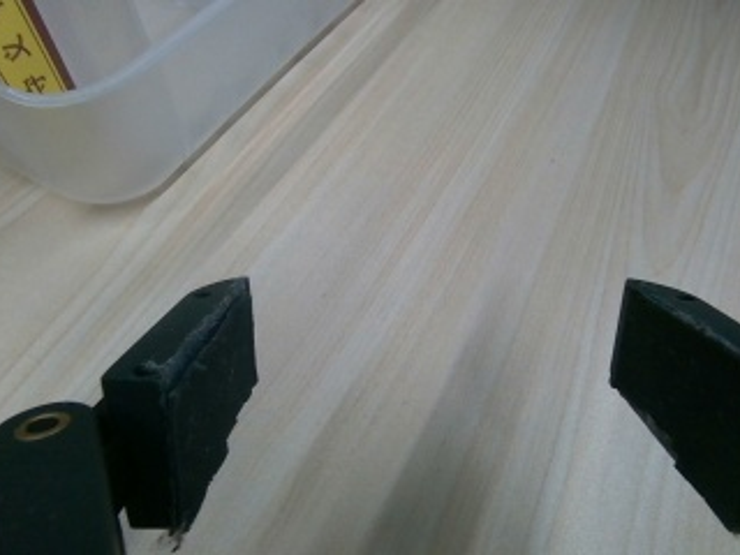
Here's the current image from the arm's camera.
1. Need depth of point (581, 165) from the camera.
193mm
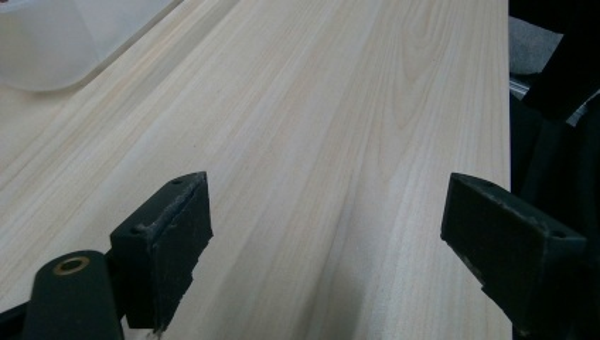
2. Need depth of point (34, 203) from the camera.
127mm
